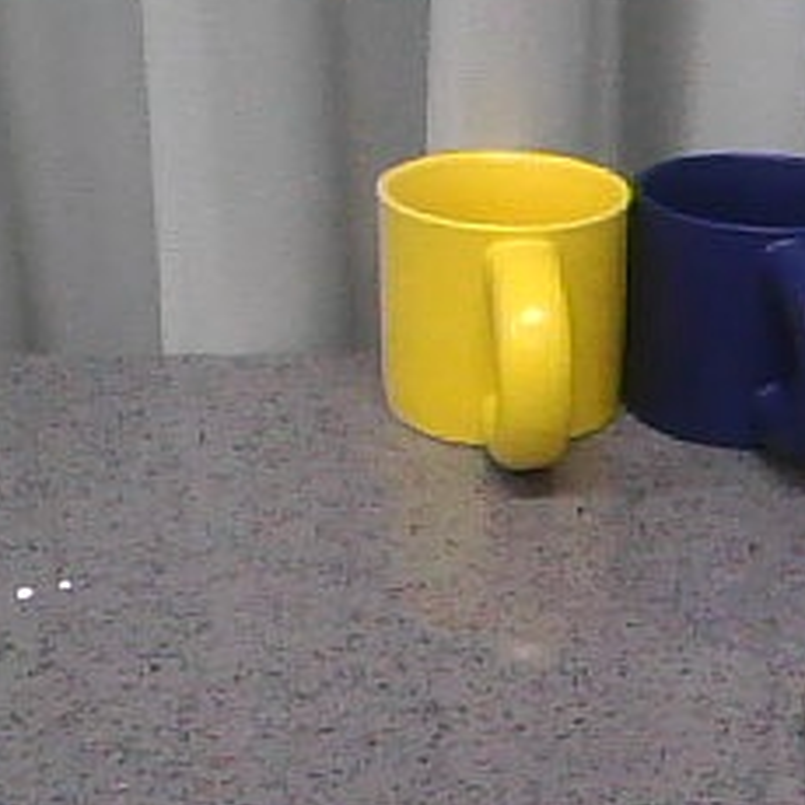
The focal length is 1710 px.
Query: Is the width of the yellow mug above 4 centimeters? True or false?
Result: True.
Query: Estimate the distance from the camera to the yellow mug. In cm, please. Reply in plain English.
Result: The yellow mug sits about 55.8 centimeters away.
